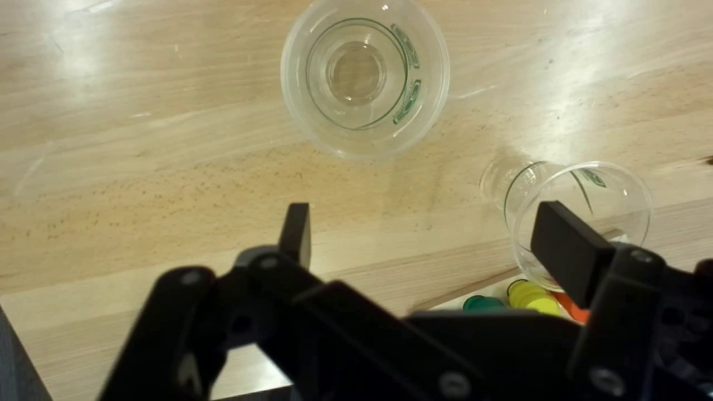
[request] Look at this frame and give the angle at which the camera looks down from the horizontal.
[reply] 71°.
